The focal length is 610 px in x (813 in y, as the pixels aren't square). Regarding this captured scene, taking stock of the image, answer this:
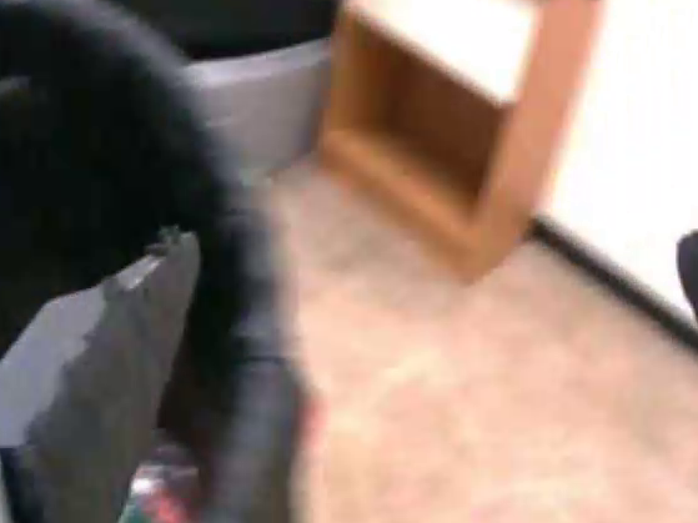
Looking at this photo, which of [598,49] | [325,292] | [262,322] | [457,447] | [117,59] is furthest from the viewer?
[598,49]

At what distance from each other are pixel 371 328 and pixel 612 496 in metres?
0.406

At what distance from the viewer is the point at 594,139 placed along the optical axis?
1.262m

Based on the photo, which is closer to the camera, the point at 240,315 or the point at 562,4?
the point at 240,315

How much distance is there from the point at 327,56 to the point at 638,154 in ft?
2.165

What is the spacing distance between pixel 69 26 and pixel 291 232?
0.827m

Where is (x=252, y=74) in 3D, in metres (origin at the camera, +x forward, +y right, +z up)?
(1.090, -0.167, 0.248)

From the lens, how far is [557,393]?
99.1cm

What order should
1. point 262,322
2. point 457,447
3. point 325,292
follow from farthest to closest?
point 325,292 → point 457,447 → point 262,322

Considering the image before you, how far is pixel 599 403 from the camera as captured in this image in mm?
1000

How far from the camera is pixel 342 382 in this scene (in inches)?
34.39

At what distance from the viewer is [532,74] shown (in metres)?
1.029

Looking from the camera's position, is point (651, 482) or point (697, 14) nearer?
point (651, 482)

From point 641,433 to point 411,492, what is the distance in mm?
458

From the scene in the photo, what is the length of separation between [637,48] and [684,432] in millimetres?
569

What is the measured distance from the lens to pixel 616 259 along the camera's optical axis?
1.279 metres

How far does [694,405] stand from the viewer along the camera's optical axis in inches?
42.39

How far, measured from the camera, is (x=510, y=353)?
103.6 centimetres

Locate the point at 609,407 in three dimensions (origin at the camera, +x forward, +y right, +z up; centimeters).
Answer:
(100.1, 44.3, -18.6)

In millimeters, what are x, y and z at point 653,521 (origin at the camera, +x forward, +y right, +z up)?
(839, 437, -279)

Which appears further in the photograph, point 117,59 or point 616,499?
point 616,499

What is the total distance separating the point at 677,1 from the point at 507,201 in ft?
1.417

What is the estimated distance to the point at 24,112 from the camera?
0.982ft
